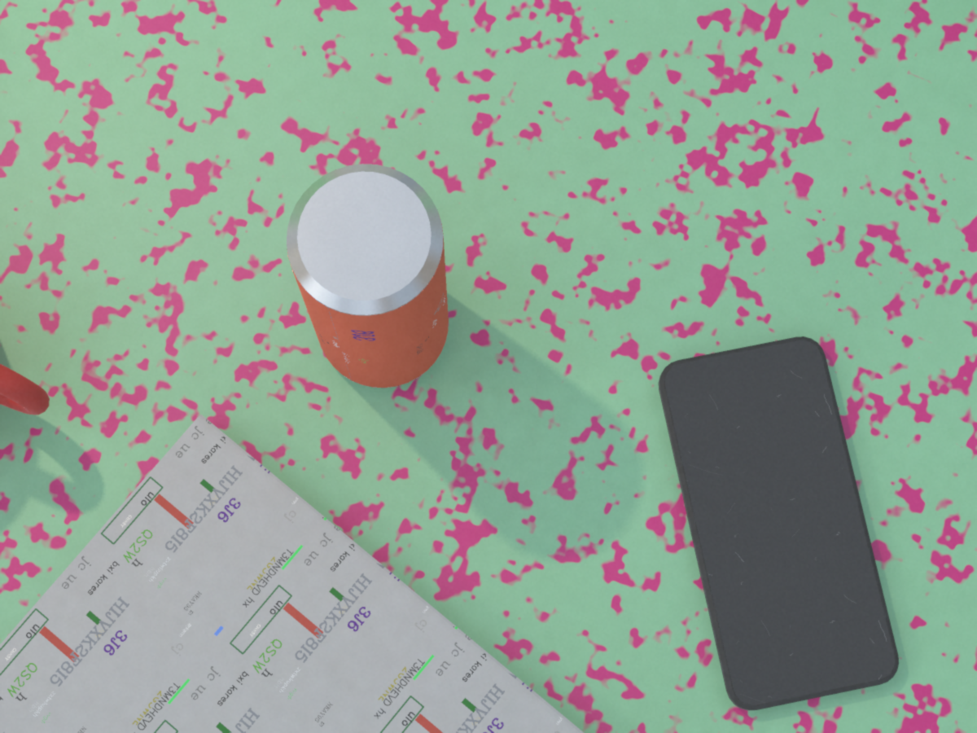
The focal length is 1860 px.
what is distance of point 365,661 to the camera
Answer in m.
That's 0.710 meters.

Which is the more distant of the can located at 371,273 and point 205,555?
My answer is point 205,555.

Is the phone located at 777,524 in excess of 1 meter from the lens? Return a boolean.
false

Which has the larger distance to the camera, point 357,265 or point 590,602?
Probably point 590,602.

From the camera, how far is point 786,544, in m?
I'd estimate 0.732 meters.

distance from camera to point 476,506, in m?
I'd say 0.742 meters.

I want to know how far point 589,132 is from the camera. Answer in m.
It's about 0.774 meters away.

